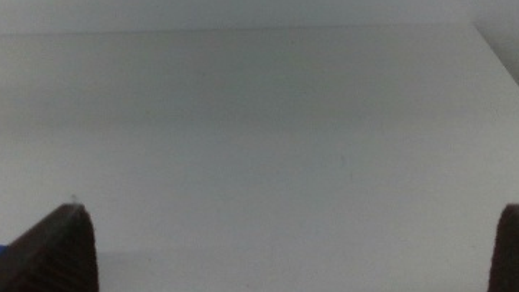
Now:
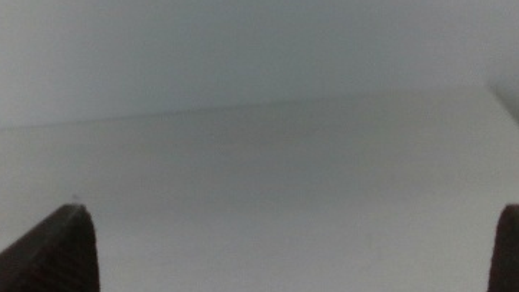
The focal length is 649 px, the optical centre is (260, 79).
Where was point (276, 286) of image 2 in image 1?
[246, 193]
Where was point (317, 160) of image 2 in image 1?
[295, 79]
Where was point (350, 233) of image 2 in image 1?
[325, 147]
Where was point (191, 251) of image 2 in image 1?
[160, 157]
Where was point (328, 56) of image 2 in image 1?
out of view
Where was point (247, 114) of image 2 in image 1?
[225, 34]
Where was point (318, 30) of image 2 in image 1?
out of view
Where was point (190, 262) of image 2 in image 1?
[158, 168]
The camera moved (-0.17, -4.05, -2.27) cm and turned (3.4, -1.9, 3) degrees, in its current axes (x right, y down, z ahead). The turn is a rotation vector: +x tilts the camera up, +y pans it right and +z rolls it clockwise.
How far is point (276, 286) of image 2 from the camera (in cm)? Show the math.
In image 1: (246, 193)
Lens distortion: small
With the camera's turn undone = (246, 193) rotated by (-3.4, 1.9, -3) degrees = (275, 233)
Parallax in y = 233 - 286 = -53 px
Pixels from centre = 233 - 79 = 154 px
Depth = (focal length * move down - pixels from centre * move ahead) / parallax = (649 * (-4.05) - 154 * (-2.27)) / (-53) = (-2628.45 - (-349.58)) / (-53) = -2278.87 / (-53) = 43.0 cm
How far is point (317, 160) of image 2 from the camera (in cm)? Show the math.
In image 1: (295, 79)
Lens distortion: small
With the camera's turn undone = (295, 79) rotated by (-3.4, 1.9, -3) degrees = (318, 115)
Parallax in y = 115 - 160 = -45 px
Pixels from centre = 115 - 79 = 36 px
Depth = (focal length * move down - pixels from centre * move ahead) / parallax = (649 * (-4.05) - 36 * (-2.27)) / (-45) = (-2628.45 - (-81.72)) / (-45) = -2546.73 / (-45) = 56.6 cm
